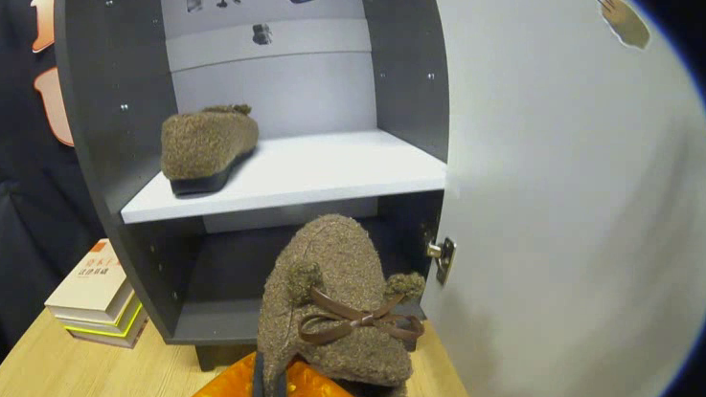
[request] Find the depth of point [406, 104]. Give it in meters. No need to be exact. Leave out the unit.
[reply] 0.43
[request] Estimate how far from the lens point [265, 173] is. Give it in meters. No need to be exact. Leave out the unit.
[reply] 0.33
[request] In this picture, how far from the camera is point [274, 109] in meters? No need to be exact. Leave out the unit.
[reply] 0.50
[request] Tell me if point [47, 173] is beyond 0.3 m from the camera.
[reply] yes
